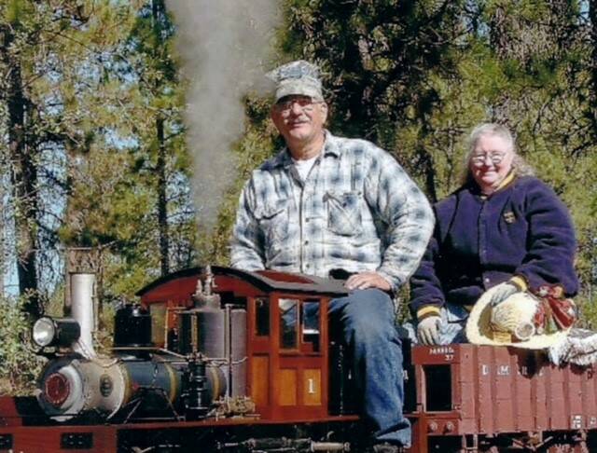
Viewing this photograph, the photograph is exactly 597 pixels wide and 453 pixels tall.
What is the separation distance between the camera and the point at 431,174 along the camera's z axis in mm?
15203

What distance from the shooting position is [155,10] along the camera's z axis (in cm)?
2077

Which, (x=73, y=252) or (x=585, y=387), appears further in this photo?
(x=73, y=252)

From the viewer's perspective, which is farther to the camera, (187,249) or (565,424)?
(187,249)

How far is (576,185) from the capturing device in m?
17.9

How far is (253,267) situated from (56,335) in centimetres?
193

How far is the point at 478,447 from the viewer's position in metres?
9.09

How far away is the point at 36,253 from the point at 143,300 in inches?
517

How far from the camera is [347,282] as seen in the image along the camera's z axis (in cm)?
787

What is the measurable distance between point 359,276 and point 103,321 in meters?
10.8

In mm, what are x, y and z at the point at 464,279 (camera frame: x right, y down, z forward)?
(1074, 342, 9609)

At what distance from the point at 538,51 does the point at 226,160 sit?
14.0ft

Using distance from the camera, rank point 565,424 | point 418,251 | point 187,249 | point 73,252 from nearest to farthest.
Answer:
point 418,251
point 565,424
point 73,252
point 187,249

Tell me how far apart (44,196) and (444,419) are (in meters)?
12.8

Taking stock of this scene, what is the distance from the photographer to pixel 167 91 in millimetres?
20531

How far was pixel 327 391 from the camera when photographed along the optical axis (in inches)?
307

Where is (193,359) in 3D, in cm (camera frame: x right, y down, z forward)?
(-50, 63, 707)

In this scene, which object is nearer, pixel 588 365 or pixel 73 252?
pixel 588 365

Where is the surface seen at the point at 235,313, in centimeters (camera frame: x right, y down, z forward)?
(-31, 44, 741)

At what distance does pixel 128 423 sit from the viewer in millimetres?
6730

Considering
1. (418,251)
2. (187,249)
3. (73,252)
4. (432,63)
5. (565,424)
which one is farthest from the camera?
(187,249)

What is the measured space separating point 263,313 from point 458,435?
6.20 ft

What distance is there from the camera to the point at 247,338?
7.41 metres
